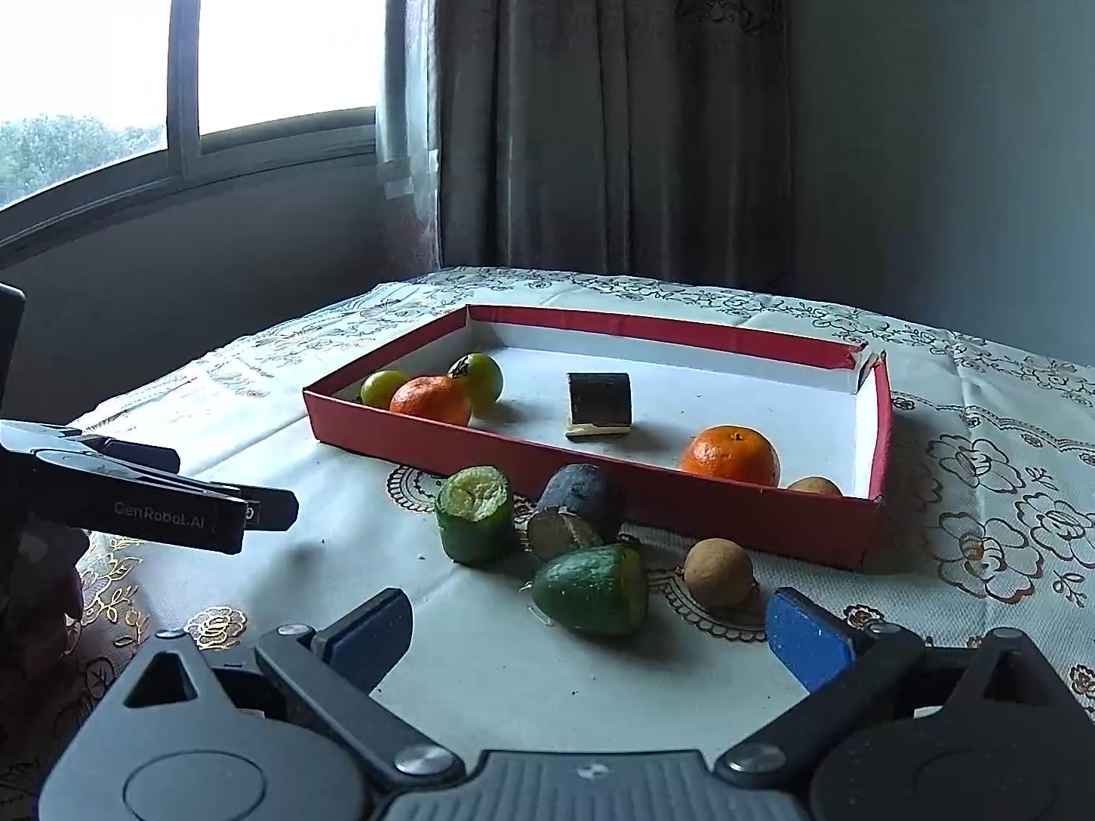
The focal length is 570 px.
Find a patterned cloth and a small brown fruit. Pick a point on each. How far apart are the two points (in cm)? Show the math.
Patterned cloth: at (1034, 509), depth ≈ 23.6 cm
Small brown fruit: at (719, 577), depth ≈ 18.9 cm
Gap across the image ≈ 19.7 cm
Depth gap = 23.6 - 18.9 = 4.7 cm
Total distance = sqrt(gap across the image^2 + depth gap^2) = sqrt(19.7^2 + 4.7^2) = 20.3 cm
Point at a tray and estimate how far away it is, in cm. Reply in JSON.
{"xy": [816, 397], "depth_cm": 34.9}
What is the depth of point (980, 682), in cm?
6.3
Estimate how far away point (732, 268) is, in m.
1.211
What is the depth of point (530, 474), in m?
0.252
